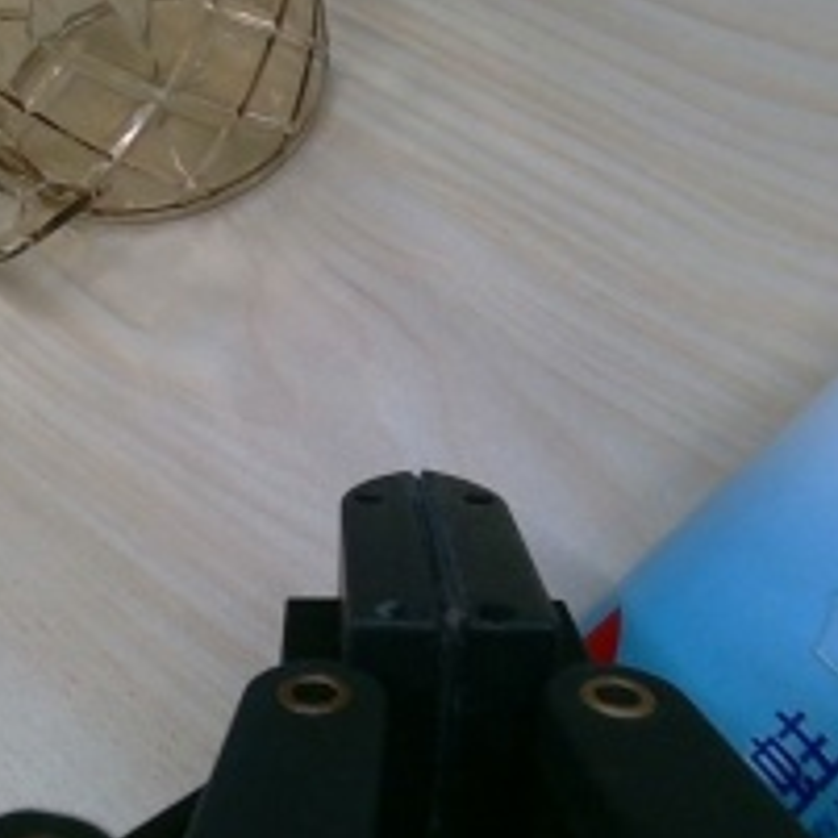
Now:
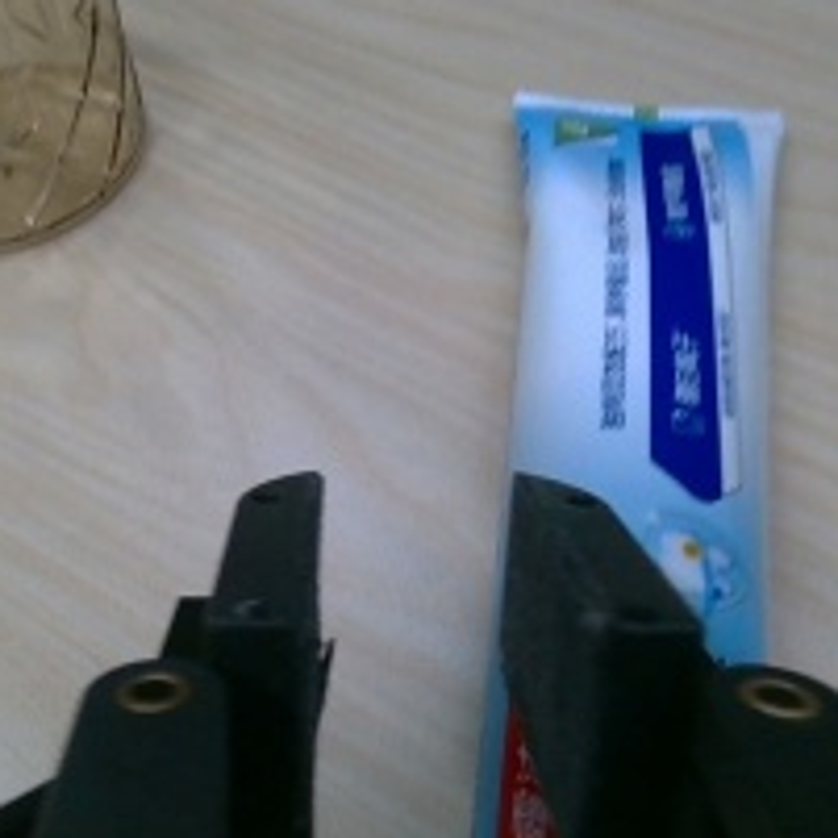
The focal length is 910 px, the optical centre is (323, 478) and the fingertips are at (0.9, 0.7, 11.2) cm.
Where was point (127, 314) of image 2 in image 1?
[312, 310]
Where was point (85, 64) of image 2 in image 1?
out of view
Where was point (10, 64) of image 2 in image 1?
out of view
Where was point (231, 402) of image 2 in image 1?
[453, 436]
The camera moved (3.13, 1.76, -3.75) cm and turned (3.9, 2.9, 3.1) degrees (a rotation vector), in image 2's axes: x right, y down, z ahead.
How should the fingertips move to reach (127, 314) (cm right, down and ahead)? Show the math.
Same point in image 1: (312, 310)
Lens distortion: small
With the camera's turn undone = (312, 310) rotated by (-3.9, -2.9, -3.1) degrees = (259, 375)
Shift in x = 259 - 127 = 132 px
Pixels from centre = 259 - 323 = -64 px
Depth = (focal length · move right - pixels from centre · move ahead) / shift = (910 · 3.13 - (-64) · (-3.75)) / 132 = (2848.3 - 240) / 132 = 2608.3 / 132 = 19.8 cm
Right of the camera = (x - centre x) · depth / focal length = (127 - 323) · 19.8 / 910 = -4.3 cm
Down from the camera = (y - centre y) · depth / focal length = (314 - 478) · 19.8 / 910 = -3.6 cm
Offset = (right, down, depth) - fingertips = (-4.3, -3.6, 19.8) - (0.9, 0.7, 11.2) = (-5.2, -4.3, 8.6) cm
Between the fingers? no
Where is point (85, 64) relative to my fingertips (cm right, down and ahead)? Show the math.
Same point in image 1: out of view, so can't triangulate
Depth by eye ≈ 19.0 cm
Right of the camera = (x - centre x) · depth / focal length = (85 - 323) · 19.0 / 910 = -5.0 cm
Down from the camera = (y - centre y) · depth / focal length = (64 - 478) · 19.0 / 910 = -8.6 cm
Offset = (right, down, depth) - fingertips = (-5.0, -8.6, 19.0) - (0.9, 0.7, 11.2) = (-5.9, -9.3, 7.8) cm
Between the fingers? no
